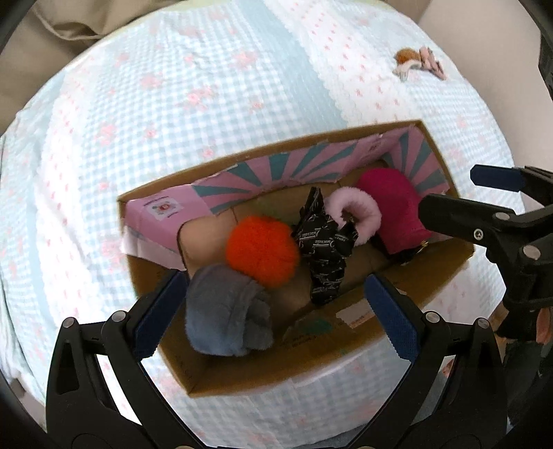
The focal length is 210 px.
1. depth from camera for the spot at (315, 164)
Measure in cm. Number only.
18.2
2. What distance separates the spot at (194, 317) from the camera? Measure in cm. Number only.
13.3
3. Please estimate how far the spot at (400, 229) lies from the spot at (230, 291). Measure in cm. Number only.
16.1
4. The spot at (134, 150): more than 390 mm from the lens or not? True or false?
False.
